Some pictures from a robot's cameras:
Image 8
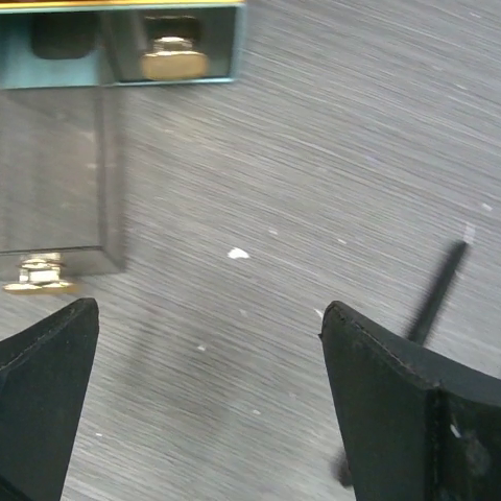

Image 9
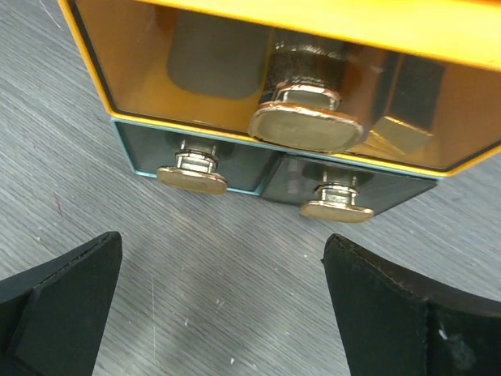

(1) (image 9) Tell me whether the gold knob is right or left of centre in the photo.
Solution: Right
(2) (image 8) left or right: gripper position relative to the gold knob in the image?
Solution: Right
